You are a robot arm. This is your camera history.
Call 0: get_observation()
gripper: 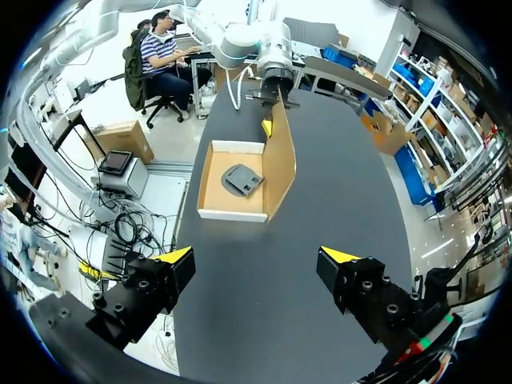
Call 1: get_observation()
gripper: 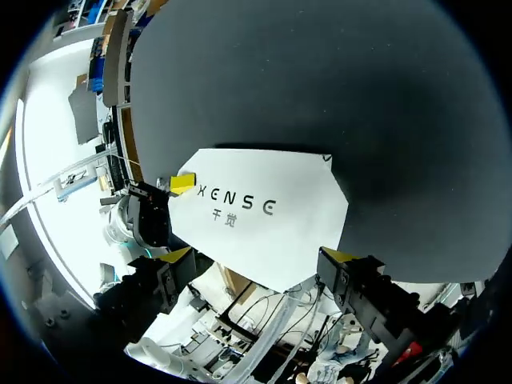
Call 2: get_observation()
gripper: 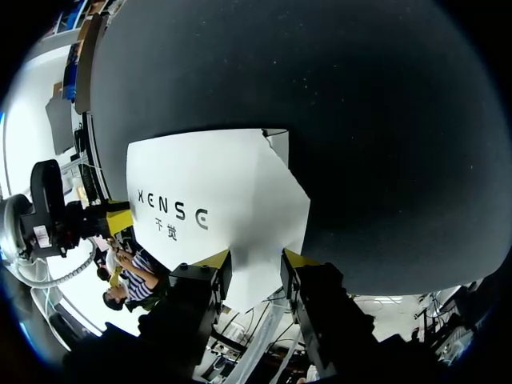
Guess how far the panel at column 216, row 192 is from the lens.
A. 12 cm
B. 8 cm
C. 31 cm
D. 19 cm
A. 12 cm
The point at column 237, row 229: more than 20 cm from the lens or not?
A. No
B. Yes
A. No
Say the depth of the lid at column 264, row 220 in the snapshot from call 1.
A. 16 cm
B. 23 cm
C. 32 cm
A. 16 cm
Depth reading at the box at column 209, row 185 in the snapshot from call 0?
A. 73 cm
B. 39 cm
B. 39 cm
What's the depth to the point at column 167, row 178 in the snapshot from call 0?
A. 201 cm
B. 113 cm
B. 113 cm
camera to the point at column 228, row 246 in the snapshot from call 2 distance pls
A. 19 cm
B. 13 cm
B. 13 cm
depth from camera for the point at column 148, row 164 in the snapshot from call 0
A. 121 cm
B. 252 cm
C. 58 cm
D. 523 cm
A. 121 cm
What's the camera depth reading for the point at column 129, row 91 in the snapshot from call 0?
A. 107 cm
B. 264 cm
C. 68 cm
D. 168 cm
A. 107 cm
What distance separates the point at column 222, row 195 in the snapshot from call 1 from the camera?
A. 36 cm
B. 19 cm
B. 19 cm
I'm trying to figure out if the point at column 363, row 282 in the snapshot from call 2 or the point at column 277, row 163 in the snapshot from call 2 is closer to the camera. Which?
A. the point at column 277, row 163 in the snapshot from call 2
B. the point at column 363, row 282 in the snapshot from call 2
A. the point at column 277, row 163 in the snapshot from call 2
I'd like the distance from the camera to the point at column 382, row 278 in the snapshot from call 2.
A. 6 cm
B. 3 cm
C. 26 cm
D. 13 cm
D. 13 cm
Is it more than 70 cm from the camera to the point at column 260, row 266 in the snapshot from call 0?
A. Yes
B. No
B. No
